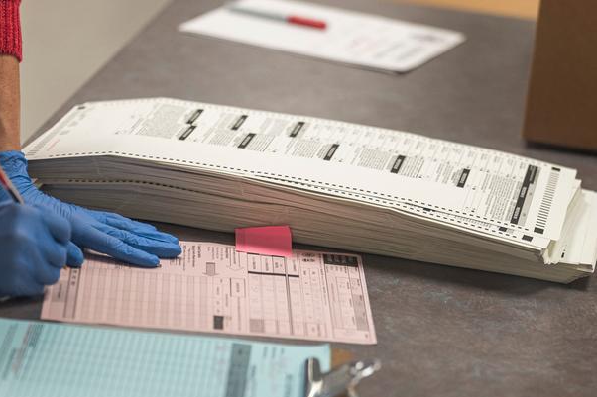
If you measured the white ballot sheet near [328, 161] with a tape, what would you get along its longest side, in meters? close to 0.435 meters
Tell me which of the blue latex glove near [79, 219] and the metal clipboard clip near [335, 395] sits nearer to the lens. Pretty sure it's the metal clipboard clip.
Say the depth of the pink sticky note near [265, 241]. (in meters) 1.124 meters, roughly.
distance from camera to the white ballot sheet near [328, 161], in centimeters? Its depth is about 114.3 centimeters.
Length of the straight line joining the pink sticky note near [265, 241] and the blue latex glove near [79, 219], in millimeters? Somewhere around 154 millimeters.
